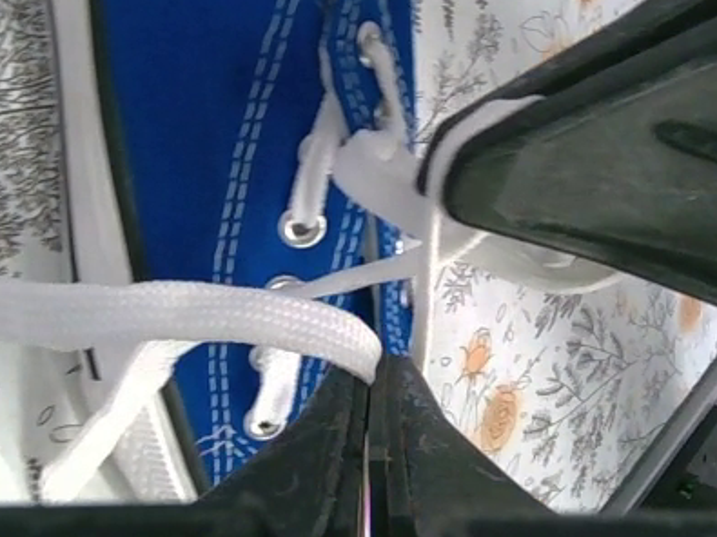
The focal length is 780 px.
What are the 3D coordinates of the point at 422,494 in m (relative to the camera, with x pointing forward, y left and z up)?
(0.080, -0.007, -0.023)

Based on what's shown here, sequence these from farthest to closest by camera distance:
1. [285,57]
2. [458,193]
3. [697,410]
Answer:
[697,410] > [285,57] > [458,193]

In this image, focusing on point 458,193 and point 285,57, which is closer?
point 458,193

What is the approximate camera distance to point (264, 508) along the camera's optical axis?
0.077 m

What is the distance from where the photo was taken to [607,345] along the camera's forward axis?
1.343 feet

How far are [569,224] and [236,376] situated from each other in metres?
0.087

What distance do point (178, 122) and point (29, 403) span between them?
7.8 centimetres

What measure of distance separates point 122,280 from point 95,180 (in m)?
0.022

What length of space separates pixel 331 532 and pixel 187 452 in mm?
122

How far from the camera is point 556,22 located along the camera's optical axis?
328 millimetres

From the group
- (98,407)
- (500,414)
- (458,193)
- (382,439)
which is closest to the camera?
(382,439)

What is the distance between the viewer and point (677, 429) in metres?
0.508

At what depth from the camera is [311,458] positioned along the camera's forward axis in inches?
3.61

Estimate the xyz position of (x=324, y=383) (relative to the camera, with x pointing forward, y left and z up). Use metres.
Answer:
(0.124, 0.005, -0.018)

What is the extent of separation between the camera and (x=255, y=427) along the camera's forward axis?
7.18 inches

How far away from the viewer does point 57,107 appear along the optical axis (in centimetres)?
17.9

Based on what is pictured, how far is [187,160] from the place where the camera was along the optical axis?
15.8 cm

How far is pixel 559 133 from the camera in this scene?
0.382 ft

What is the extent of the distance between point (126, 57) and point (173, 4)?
0.053 feet

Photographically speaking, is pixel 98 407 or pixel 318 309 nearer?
pixel 318 309

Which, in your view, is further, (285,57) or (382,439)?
(285,57)

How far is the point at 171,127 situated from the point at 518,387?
23.4cm

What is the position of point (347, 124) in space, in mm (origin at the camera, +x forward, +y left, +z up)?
(158, 2, 29)
